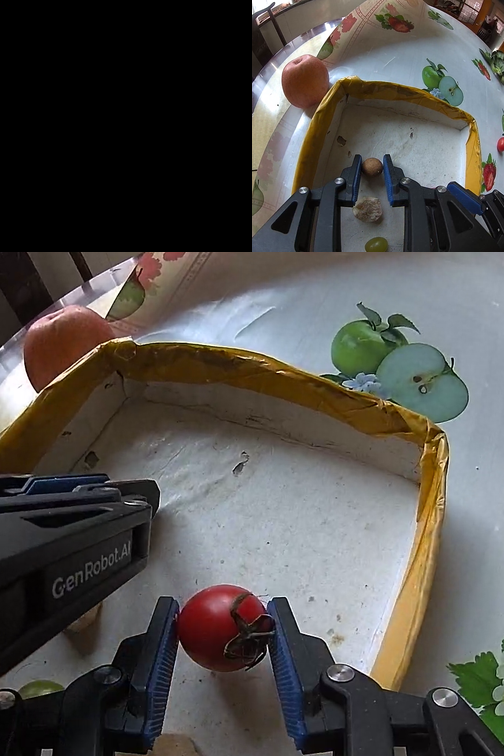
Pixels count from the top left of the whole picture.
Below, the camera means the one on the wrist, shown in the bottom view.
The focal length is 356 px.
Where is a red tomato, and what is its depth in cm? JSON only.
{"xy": [219, 627], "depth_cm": 10.1}
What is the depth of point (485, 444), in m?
0.150
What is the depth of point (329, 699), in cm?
7.2
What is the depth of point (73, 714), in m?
0.062
